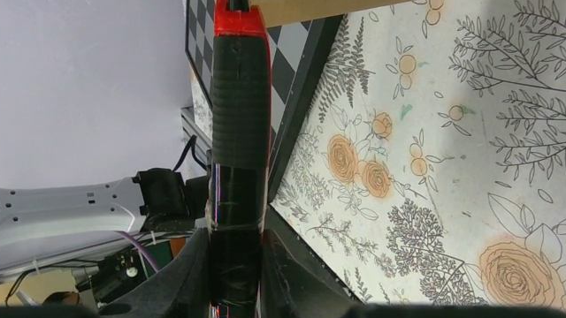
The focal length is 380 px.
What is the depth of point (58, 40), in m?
0.688
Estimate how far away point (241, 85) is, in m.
0.110
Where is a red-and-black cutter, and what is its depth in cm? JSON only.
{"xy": [238, 102], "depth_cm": 11.1}
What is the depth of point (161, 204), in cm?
52.4
